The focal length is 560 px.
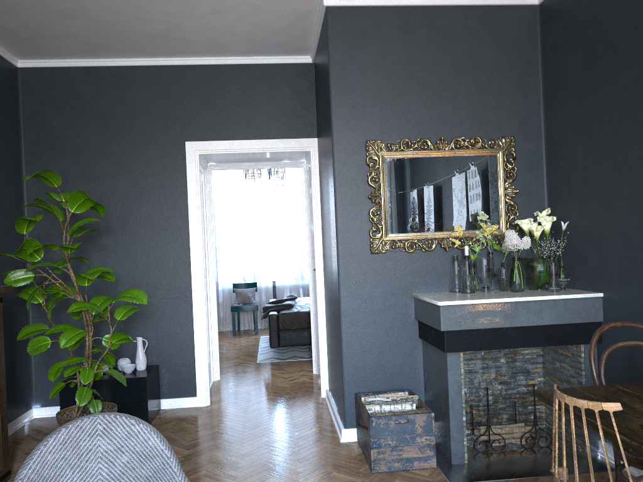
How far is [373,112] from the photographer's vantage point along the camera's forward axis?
3.80m

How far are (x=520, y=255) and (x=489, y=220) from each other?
1.03 ft

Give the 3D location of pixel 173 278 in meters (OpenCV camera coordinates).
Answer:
(-1.27, 0.25, 4.80)

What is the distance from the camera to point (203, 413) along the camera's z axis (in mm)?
4554

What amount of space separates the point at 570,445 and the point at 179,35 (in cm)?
400

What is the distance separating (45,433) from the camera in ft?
13.9

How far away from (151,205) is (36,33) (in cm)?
153

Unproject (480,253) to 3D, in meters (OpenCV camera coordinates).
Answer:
(1.10, 0.03, 3.86)

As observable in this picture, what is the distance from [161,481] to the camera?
1.72m

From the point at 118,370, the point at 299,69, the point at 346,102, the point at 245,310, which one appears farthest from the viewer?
the point at 245,310

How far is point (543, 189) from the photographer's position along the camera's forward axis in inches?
154

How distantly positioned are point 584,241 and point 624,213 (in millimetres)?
434

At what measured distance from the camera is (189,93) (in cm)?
481

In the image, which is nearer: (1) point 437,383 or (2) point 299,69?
(1) point 437,383

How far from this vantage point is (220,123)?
483 cm

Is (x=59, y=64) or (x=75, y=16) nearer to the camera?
(x=75, y=16)

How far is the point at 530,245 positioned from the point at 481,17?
1.61 m

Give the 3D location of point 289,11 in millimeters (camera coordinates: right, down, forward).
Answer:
(-225, -1692, 3952)

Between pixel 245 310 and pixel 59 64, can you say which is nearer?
pixel 59 64

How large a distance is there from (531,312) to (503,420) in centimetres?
98

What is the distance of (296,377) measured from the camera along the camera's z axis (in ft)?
18.7

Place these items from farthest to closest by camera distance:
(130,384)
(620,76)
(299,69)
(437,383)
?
1. (299,69)
2. (130,384)
3. (437,383)
4. (620,76)

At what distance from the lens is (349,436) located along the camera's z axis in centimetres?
376
